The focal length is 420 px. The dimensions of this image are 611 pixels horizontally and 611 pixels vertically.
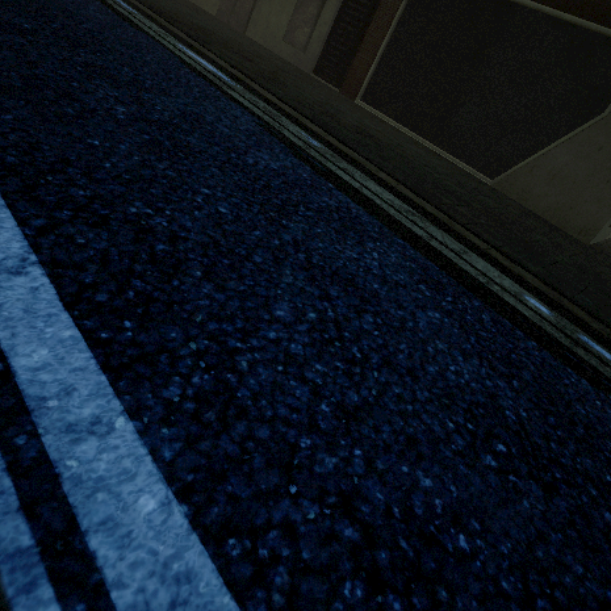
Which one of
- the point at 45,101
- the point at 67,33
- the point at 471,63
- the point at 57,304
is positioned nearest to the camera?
the point at 57,304

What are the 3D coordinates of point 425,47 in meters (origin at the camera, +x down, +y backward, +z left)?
(-5.82, -8.76, -2.70)

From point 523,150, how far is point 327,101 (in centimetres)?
402

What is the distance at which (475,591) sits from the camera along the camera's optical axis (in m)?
1.14

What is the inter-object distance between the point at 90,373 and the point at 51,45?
339cm

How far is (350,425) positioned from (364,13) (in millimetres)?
11230

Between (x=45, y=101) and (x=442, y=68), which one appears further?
(x=442, y=68)

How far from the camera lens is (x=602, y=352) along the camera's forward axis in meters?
3.07

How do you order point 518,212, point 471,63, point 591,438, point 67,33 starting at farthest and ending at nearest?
point 471,63 > point 518,212 > point 67,33 > point 591,438

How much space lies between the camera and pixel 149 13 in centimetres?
695

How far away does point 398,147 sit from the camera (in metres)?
6.86

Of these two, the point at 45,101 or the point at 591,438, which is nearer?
the point at 591,438

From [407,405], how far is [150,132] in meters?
2.32

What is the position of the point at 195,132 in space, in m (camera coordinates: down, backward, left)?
(-1.31, -3.09, 0.82)

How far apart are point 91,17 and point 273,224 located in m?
4.38

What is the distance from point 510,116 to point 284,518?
9088 mm

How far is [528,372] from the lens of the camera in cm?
228

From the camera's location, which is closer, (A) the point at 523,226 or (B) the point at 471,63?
(A) the point at 523,226

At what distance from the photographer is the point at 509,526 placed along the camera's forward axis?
53.7 inches

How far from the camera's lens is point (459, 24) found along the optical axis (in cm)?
819

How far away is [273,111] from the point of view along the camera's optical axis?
514cm

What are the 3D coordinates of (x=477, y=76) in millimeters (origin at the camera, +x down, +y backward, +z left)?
(-4812, -8147, -3618)

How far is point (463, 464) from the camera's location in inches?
58.9
